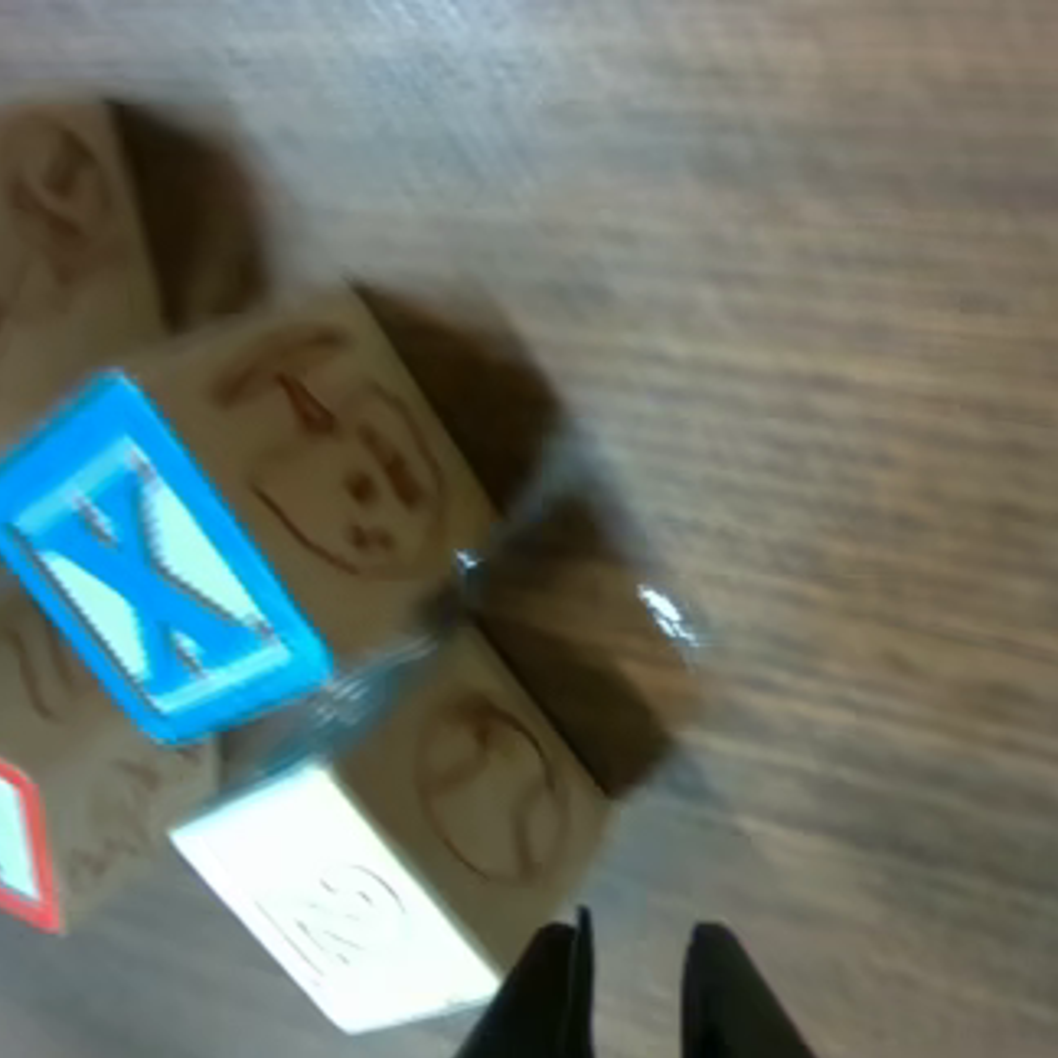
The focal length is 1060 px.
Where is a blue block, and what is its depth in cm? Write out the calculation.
Position in the image: (106, 520)
Endpoints: (40, 431), (251, 713)
Span in the image = sqrt((251 - 40)**2 + (713 - 431)**2) = 352 px
True span ~ 3.0 cm
Distance from the camera = focal length * true span / span in the image = 1060 * 3.0 / 352 = 9.0 cm
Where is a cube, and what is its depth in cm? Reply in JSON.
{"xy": [230, 517], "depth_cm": 8.5}
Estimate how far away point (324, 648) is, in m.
0.088
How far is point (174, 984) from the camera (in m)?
0.192
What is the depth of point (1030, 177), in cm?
8.0
